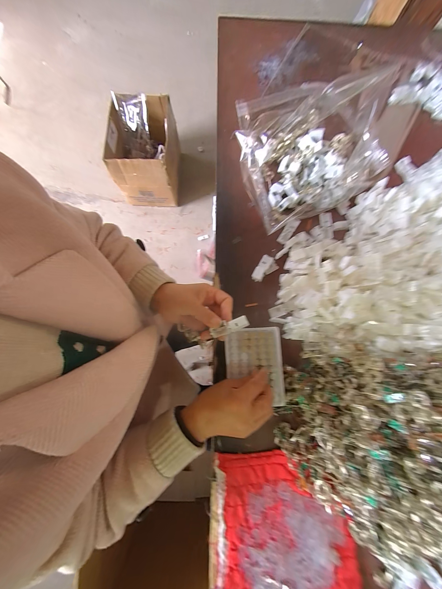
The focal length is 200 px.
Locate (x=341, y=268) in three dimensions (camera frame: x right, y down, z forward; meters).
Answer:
(0.210, -0.045, 0.357)

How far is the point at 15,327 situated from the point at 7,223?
9.6 centimetres

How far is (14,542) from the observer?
14.5 centimetres

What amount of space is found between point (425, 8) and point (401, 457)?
5.072 feet

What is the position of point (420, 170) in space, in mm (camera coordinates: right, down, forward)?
(421, -260, 431)

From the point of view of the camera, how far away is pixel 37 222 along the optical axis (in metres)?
0.206

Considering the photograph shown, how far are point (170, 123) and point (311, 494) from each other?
1440 mm

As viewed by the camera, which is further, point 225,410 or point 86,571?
point 86,571

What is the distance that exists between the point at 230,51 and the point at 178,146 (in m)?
0.818

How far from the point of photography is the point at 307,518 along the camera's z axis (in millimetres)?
324

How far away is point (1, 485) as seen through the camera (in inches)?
6.21

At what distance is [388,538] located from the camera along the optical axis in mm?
264

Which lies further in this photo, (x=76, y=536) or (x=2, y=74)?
(x=2, y=74)

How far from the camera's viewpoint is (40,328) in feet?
0.666

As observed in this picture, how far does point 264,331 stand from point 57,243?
31.5cm

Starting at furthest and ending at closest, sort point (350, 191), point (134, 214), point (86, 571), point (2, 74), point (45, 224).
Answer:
1. point (2, 74)
2. point (134, 214)
3. point (86, 571)
4. point (350, 191)
5. point (45, 224)

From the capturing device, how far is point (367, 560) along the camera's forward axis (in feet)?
1.099

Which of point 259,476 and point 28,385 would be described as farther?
point 259,476

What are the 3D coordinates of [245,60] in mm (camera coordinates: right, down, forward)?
(59, -569, 499)

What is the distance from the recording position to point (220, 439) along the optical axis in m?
0.350

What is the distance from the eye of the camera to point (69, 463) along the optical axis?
189 mm

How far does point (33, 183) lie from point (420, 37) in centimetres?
91.7

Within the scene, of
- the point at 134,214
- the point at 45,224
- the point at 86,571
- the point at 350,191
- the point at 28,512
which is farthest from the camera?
the point at 134,214
